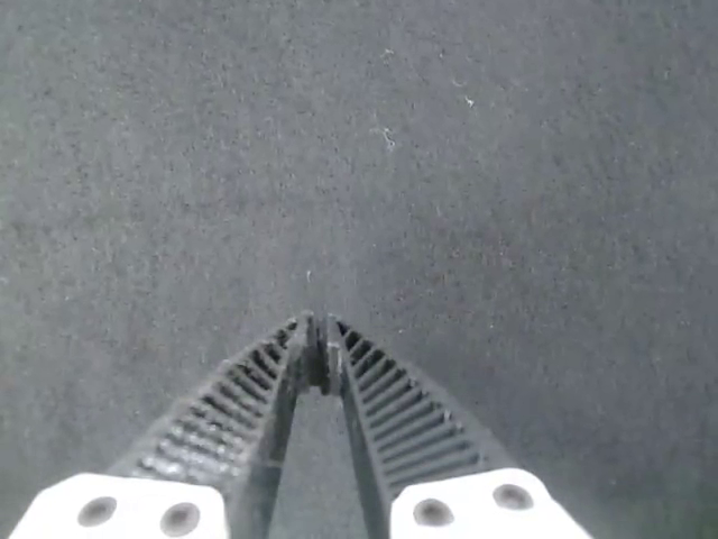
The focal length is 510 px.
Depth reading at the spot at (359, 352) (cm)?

11.4 centimetres

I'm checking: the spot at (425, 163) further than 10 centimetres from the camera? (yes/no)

Yes

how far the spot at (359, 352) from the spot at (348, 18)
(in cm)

11.2 centimetres

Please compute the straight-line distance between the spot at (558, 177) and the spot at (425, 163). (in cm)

4.0 centimetres

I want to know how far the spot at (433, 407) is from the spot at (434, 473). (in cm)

1.5 centimetres

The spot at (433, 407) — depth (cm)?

9.6 centimetres

